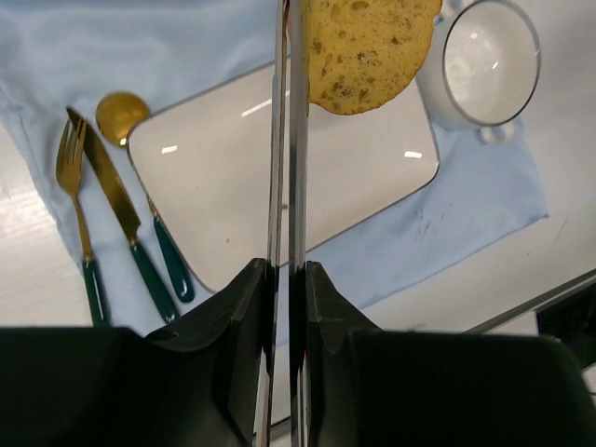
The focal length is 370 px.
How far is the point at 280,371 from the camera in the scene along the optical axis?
363 millimetres

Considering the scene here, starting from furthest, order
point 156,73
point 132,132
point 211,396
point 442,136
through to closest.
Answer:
point 442,136 → point 156,73 → point 132,132 → point 211,396

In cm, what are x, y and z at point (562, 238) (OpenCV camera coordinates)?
(32.7, 1.5, 44.8)

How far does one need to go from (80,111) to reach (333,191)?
21.5 centimetres

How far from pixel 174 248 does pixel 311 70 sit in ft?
0.61

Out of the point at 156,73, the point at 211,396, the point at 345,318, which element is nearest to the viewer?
the point at 211,396

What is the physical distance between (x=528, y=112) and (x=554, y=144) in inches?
2.19

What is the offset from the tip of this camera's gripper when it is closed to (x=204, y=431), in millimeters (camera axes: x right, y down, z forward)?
(-10, 19, -87)

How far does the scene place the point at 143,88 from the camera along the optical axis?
0.951 ft

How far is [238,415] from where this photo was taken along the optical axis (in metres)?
0.08

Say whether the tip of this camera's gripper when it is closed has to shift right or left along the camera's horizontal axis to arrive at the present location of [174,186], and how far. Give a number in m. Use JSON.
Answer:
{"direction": "left", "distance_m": 0.092}

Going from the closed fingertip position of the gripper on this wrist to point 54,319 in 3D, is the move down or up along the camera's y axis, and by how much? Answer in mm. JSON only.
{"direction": "down", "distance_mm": 60}

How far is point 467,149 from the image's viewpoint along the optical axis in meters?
0.38

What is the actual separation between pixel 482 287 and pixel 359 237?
177 millimetres

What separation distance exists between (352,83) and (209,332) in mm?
148

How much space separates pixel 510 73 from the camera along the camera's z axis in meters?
0.35

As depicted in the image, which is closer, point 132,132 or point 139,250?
point 132,132

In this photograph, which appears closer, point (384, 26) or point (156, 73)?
point (384, 26)

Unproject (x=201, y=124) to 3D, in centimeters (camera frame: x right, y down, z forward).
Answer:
(-7.6, -8.1, 28.9)

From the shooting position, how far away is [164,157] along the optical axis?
0.926ft

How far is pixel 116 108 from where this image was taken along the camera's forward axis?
0.934ft

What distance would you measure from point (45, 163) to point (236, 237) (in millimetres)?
155

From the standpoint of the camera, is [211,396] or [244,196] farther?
[244,196]

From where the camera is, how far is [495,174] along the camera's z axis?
397 millimetres

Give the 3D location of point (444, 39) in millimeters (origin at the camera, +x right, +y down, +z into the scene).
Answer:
(125, -159, 308)

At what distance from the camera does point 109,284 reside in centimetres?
30.4

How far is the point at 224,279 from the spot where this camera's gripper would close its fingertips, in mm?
174
